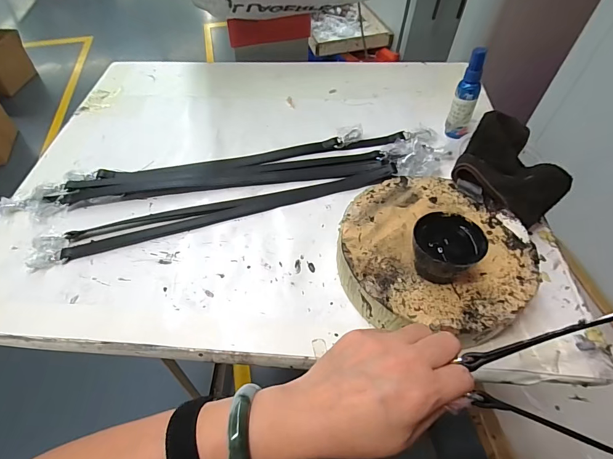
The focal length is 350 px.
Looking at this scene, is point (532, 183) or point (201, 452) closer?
point (201, 452)

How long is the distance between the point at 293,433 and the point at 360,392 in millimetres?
50

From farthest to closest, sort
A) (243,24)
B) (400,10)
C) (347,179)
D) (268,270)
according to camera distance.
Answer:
(400,10)
(243,24)
(347,179)
(268,270)

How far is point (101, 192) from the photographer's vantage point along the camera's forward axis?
485 millimetres

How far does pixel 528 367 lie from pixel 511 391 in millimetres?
525

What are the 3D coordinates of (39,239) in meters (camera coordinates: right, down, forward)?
(-0.344, 0.013, 0.432)

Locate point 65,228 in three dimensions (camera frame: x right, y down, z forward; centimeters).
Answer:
(-32.5, -0.1, 45.4)

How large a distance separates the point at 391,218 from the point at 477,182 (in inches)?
4.24

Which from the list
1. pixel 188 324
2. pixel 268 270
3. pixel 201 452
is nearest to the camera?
pixel 201 452

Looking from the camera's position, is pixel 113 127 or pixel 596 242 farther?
pixel 596 242

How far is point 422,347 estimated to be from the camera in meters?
0.25

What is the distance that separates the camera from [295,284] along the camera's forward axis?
419 millimetres

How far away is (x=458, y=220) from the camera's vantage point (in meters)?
0.36

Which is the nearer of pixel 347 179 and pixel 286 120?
pixel 347 179

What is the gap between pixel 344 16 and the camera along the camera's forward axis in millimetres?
1894

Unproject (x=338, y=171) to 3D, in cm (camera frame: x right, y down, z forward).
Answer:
(4.5, -8.5, 52.4)

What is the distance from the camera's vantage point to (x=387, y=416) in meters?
0.22

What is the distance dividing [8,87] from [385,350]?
2.88 m

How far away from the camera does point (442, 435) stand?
1.13 meters

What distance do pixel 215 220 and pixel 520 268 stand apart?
0.36 metres

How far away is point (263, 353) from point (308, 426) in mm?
151

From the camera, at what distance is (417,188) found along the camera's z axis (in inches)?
17.36

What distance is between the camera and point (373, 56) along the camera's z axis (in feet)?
5.73
